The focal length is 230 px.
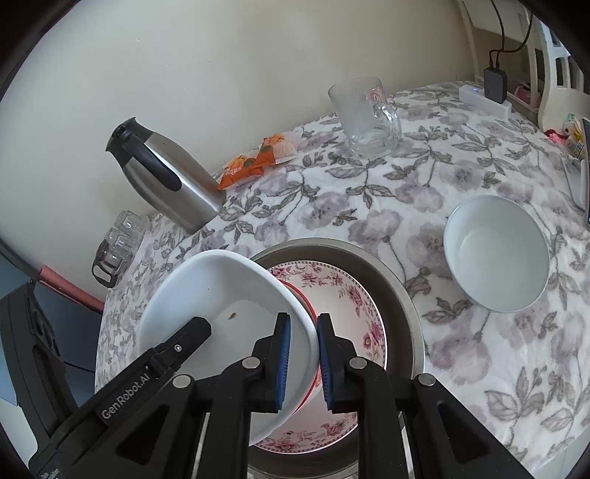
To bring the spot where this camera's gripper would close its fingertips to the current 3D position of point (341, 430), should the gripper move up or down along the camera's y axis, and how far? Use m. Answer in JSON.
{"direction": "down", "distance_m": 0.087}

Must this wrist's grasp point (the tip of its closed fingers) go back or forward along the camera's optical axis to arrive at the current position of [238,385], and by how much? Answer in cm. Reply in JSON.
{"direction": "back", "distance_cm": 6.7}

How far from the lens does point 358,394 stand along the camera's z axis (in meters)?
0.064

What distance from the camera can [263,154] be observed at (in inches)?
15.33

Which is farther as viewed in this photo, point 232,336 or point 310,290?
point 310,290

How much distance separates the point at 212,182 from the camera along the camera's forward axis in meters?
0.420

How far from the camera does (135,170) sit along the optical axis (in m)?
0.302

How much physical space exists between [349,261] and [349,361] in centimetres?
12.7

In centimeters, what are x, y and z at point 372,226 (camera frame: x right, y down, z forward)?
(8.9, -4.1, 26.3)

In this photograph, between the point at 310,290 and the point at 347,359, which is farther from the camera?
the point at 310,290

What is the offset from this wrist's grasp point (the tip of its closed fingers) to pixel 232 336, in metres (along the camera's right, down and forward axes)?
(-0.049, 0.018, 0.022)

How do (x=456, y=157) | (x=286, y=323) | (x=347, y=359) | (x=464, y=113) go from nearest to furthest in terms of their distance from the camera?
(x=347, y=359), (x=286, y=323), (x=456, y=157), (x=464, y=113)

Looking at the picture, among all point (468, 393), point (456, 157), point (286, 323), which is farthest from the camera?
point (456, 157)

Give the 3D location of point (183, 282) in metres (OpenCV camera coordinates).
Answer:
(-0.073, 0.014, 0.130)

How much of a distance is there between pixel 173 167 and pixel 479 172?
1.585 ft

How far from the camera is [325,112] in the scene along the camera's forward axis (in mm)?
466

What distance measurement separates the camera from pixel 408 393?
0.061 metres

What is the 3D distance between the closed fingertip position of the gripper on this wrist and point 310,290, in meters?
0.097

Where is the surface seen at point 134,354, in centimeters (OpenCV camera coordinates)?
(-36.2, 20.7, 36.8)

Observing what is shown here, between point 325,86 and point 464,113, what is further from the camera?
point 325,86

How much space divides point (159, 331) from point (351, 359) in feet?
0.390

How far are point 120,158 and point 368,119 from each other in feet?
1.357

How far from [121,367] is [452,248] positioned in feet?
2.154

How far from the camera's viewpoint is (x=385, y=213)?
0.262 metres

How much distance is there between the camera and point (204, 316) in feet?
0.496

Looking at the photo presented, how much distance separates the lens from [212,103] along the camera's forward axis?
412 mm

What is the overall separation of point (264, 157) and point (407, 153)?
252 mm
